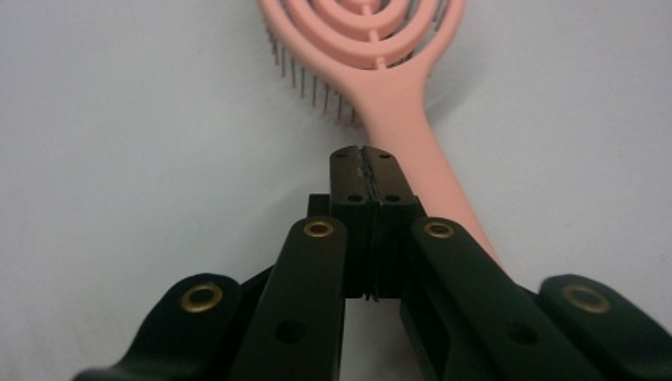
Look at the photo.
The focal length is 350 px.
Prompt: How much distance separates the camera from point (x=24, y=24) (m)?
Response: 0.172 metres

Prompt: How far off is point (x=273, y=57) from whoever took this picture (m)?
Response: 0.154 metres

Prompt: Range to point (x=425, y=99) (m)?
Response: 0.141 metres

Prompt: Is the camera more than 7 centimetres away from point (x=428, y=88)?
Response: yes

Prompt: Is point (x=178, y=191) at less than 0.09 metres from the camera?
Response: no

